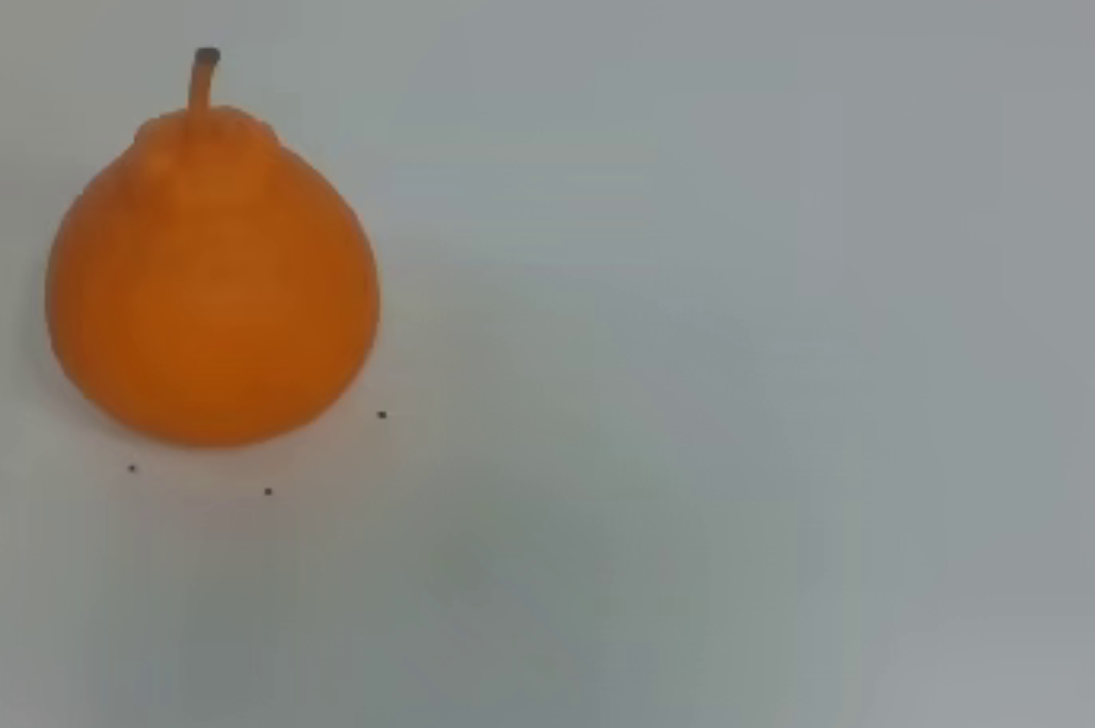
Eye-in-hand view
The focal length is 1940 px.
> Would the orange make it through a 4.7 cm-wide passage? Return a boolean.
false
